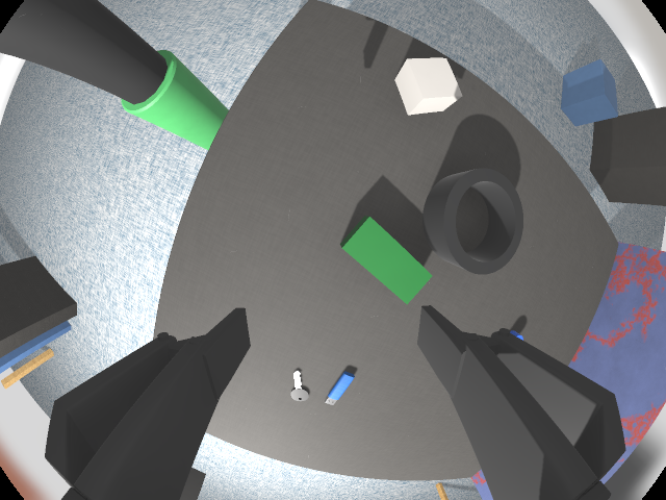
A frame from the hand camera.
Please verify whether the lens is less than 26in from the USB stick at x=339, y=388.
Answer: yep
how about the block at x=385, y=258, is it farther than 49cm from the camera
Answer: nope
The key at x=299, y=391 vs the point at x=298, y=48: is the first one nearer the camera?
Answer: nope
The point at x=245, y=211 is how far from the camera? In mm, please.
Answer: about 235mm
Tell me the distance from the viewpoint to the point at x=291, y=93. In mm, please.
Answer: about 217mm
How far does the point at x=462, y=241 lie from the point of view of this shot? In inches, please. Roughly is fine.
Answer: about 10in
